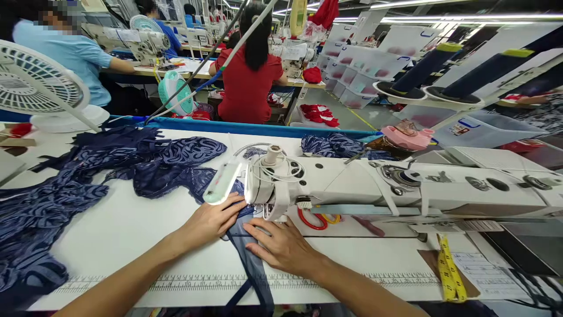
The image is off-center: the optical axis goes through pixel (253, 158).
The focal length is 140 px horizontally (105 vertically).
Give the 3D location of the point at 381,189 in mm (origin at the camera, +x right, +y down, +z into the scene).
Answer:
(163, 53, 176)

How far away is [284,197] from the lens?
0.411ft

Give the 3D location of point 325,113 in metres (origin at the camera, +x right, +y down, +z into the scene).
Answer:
(0.784, -0.629, 1.489)

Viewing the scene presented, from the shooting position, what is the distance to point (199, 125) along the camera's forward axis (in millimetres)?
618

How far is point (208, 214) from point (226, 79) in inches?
37.04

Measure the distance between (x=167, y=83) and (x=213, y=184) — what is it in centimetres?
97.6

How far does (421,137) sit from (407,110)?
2.46 metres

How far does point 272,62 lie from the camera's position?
2.549 ft

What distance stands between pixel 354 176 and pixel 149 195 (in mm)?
399

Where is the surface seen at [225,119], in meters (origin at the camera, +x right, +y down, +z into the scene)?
(-0.199, -0.368, 0.996)

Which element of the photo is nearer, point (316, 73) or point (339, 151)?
point (339, 151)

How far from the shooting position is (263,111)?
970mm

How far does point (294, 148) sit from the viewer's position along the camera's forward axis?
1.731 ft

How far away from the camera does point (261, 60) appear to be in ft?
2.48

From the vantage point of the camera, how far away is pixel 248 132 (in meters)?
0.63

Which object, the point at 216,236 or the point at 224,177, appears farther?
the point at 216,236

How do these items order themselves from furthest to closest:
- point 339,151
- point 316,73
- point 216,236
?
1. point 316,73
2. point 339,151
3. point 216,236

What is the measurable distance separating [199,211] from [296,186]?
237 millimetres

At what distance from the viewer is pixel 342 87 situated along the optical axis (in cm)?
280.2

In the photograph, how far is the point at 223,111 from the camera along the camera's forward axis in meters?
0.96

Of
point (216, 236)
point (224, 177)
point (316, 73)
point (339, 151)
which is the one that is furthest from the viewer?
point (316, 73)

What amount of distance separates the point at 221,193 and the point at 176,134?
17.70 inches
